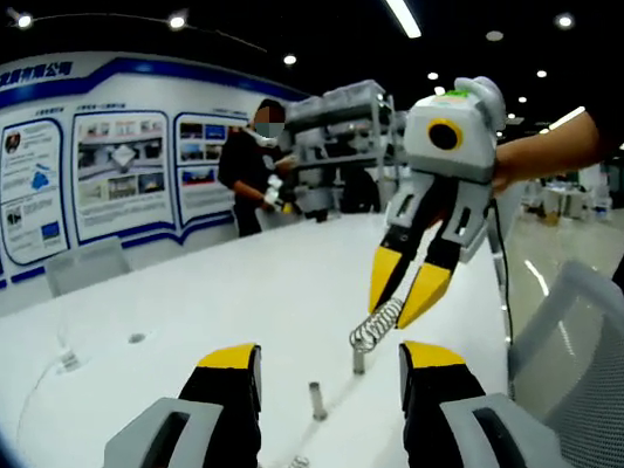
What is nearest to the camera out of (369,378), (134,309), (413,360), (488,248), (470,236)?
(413,360)

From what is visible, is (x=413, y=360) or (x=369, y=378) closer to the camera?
(x=413, y=360)

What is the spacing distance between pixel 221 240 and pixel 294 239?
1593mm

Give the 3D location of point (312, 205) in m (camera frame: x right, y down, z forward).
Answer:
(-0.001, -0.301, 2.601)

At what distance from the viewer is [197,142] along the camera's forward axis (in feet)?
7.054

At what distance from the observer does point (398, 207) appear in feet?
0.620

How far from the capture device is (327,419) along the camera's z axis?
0.732 ft

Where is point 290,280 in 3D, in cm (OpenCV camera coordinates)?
(-5.8, 12.5, 66.6)

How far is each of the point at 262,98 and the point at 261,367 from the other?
10.348 feet

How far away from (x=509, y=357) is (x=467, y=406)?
0.340m

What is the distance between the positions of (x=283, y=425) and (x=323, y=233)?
3.474ft

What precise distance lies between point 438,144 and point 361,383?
0.288 meters

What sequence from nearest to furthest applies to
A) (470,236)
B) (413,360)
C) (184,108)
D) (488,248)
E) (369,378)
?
(413,360), (470,236), (369,378), (488,248), (184,108)

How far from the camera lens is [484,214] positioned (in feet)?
0.508

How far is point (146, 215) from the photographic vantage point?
181.8cm

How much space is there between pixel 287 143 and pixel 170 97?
1.658 meters

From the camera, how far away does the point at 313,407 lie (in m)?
0.221

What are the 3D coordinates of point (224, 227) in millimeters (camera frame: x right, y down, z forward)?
(-933, -66, 2522)

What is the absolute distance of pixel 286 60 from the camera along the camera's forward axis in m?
2.471

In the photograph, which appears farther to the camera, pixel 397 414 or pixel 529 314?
pixel 529 314

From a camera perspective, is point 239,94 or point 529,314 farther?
point 239,94

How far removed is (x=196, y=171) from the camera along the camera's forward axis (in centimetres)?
218.7

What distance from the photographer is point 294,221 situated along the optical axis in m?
1.676
